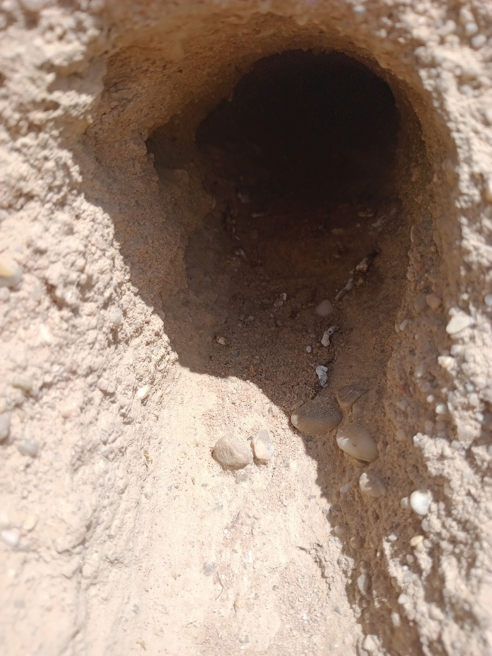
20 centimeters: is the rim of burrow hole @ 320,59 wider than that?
no

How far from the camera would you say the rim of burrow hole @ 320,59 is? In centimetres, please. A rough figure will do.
approx. 26 centimeters

